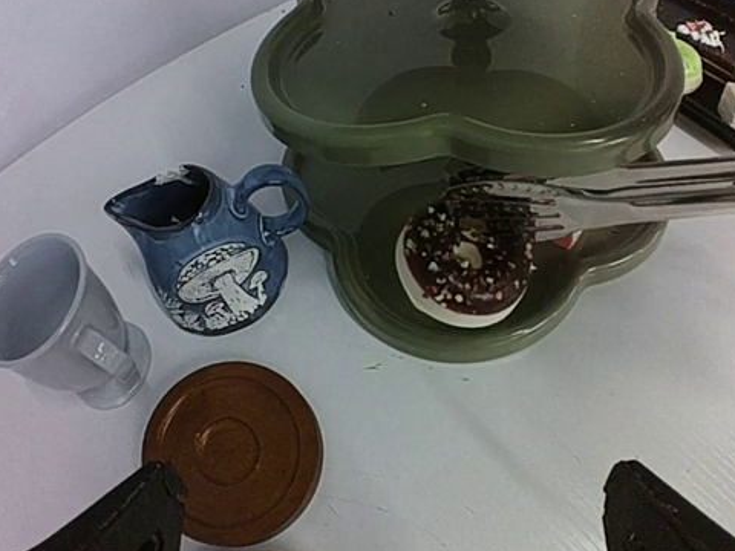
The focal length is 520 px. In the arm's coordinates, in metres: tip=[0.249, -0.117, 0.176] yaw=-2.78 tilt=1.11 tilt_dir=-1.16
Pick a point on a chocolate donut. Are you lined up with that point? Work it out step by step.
Chocolate donut: pixel (466, 265)
Spot straight below the gripper: (432, 545)
Error right in the picture ≈ 0.024 m
Error up in the picture ≈ 0.126 m
Picture right, in the arm's axes = (cos(yaw), sin(yaw)) = (cos(-2.78), sin(-2.78)) = (-0.935, -0.354)
Picture up, in the arm's axes = (-sin(yaw), cos(yaw)) = (0.354, -0.935)
Move = error right × picture right + error up × picture up = 0.024 × (-0.935, -0.354) + 0.126 × (0.354, -0.935) = (0.022, -0.126) m
Goal = tip + move = (0.249, -0.117) + (0.022, -0.126) = (0.271, -0.243) m
Distance to move = √(0.022² + (-0.126)²) = 0.128 m
Lined up (within 0.02 m)? 0.128 ≥ 0.02, so no
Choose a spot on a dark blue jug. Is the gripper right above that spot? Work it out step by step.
Dark blue jug: pixel (215, 254)
Spot straight below the gripper: (432, 545)
Error right in the picture ≈ -0.114 m
Error up in the picture ≈ 0.147 m
Picture right, in the arm's axes = (cos(yaw), sin(yaw)) = (cos(-2.78), sin(-2.78)) = (-0.935, -0.354)
Picture up, in the arm's axes = (-sin(yaw), cos(yaw)) = (0.354, -0.935)
Move = error right × picture right + error up × picture up = -0.114 × (-0.935, -0.354) + 0.147 × (0.354, -0.935) = (0.159, -0.097) m
Goal = tip + move = (0.249, -0.117) + (0.159, -0.097) = (0.408, -0.214) m
Distance to move = √(0.159² + (-0.097)²) = 0.186 m
Lined up (within 0.02 m)? 0.186 ≥ 0.02, so no
